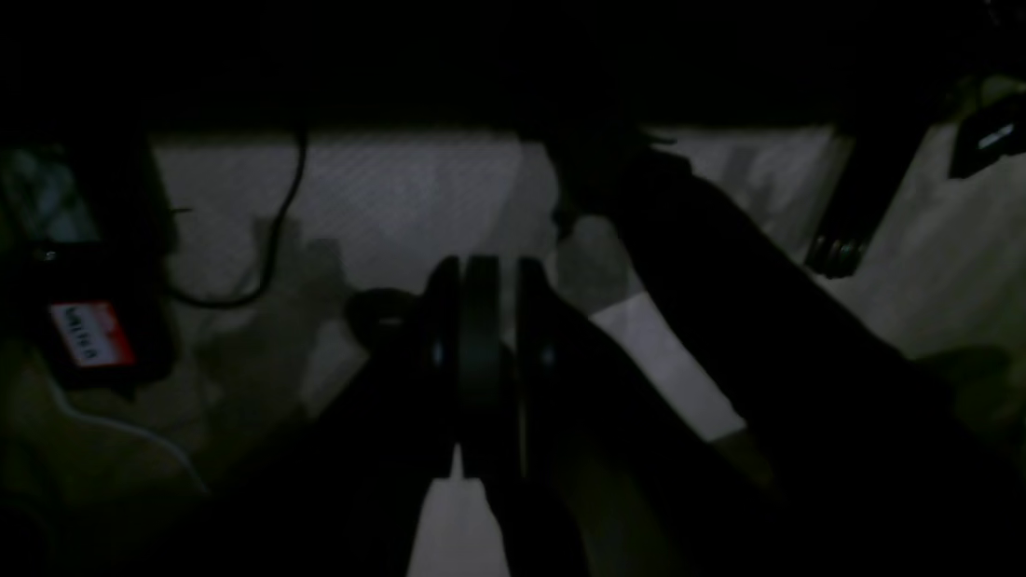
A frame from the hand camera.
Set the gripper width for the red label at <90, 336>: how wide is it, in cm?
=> ~4.4 centimeters
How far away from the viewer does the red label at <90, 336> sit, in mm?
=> ~381 millimeters
